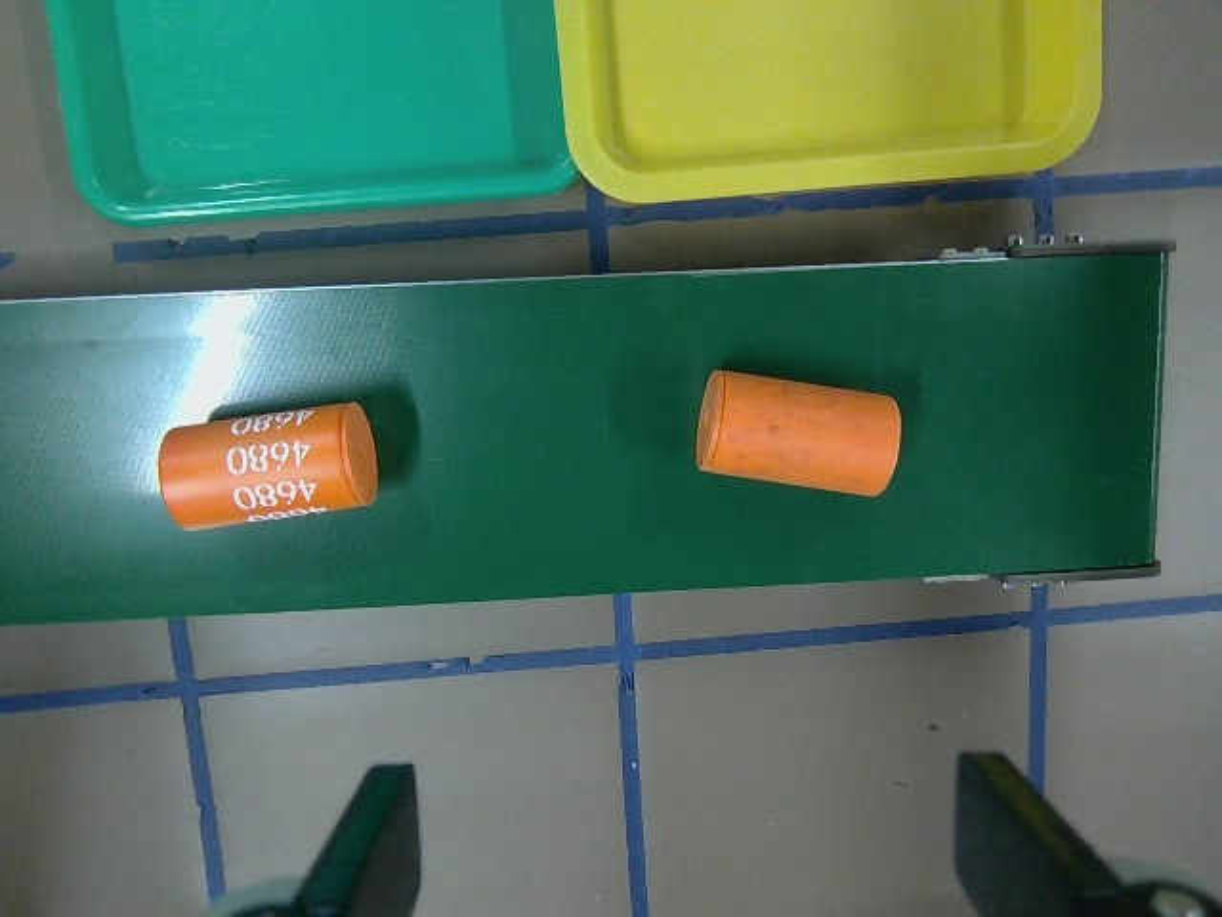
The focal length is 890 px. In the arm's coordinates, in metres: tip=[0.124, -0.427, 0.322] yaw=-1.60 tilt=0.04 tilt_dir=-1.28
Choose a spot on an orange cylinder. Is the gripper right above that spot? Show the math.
Orange cylinder: pixel (308, 459)
Where the gripper would land: (622, 527)
Gap right in the picture ~ -0.134 m
Gap up in the picture ~ 0.040 m
Picture right, in the arm's axes = (cos(yaw), sin(yaw)) = (cos(-1.60), sin(-1.60)) = (-0.029, -1.000)
Picture up, in the arm's axes = (-sin(yaw), cos(yaw)) = (1.000, -0.029)
Move = gap right * picture right + gap up * picture up = -0.134 * (-0.029, -1.000) + 0.040 * (1.000, -0.029) = (0.044, 0.133) m
New position = tip + move = (0.124, -0.427) + (0.044, 0.133) = (0.168, -0.294) m
Distance to move = sqrt(0.044**2 + 0.133**2) = 0.140 m
Lined up (within 0.02 m)? 0.140 >= 0.02, so no
